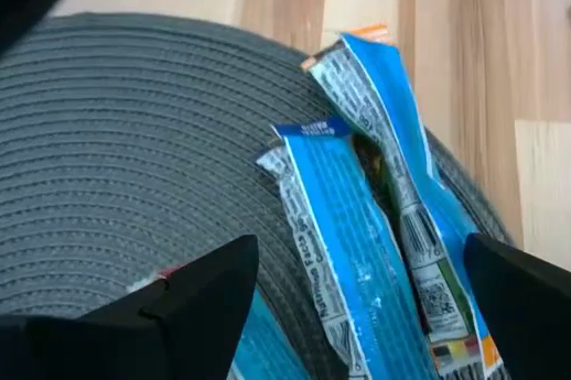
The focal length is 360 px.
fingertips → the blue bars at pixel (351,252)	0.5 cm
